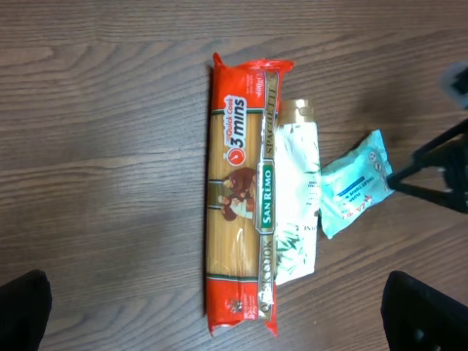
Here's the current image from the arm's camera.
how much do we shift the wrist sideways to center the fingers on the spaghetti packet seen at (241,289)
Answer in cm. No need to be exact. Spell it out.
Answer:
right: three centimetres
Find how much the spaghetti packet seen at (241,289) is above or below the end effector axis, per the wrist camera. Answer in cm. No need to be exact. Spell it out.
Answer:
down: eighteen centimetres
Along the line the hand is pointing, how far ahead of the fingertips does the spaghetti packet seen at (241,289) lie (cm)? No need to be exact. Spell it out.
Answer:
eighteen centimetres
